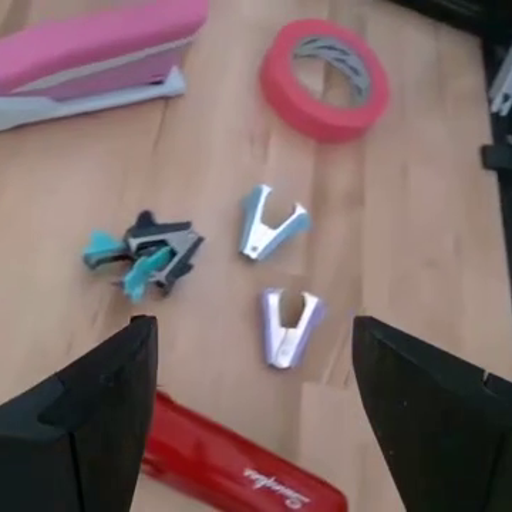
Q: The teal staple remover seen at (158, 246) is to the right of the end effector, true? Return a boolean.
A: false
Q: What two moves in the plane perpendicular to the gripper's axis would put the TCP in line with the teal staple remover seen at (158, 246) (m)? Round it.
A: Left 0.05 meters, down 0.04 meters.
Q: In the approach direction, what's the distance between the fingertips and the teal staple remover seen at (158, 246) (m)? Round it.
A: Approx. 0.20 meters.
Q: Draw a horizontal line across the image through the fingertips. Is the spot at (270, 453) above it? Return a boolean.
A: False.
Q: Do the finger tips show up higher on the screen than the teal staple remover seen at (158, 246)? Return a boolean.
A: False.
